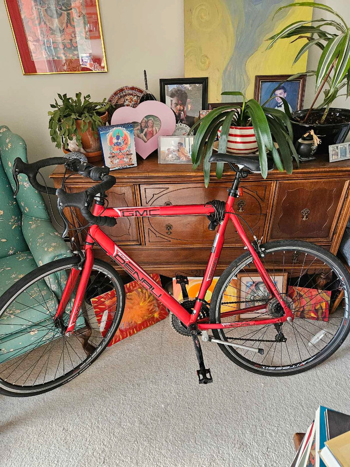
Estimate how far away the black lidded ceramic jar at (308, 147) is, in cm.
143.0
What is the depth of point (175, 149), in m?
1.500
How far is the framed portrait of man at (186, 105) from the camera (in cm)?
164.9
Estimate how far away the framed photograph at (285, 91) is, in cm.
163.3
